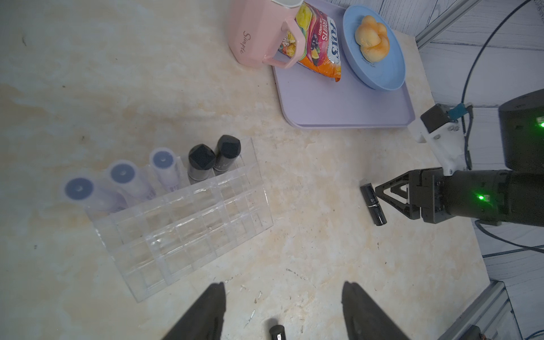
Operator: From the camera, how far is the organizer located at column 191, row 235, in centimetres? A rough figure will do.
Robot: 22 centimetres.
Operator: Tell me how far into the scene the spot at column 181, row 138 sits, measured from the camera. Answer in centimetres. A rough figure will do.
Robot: 24 centimetres.
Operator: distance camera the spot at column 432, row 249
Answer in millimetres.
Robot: 427 millimetres.
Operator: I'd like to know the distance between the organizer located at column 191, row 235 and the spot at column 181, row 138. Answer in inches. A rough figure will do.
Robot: 4 inches.
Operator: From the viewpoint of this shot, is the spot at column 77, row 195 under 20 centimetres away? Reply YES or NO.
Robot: YES.
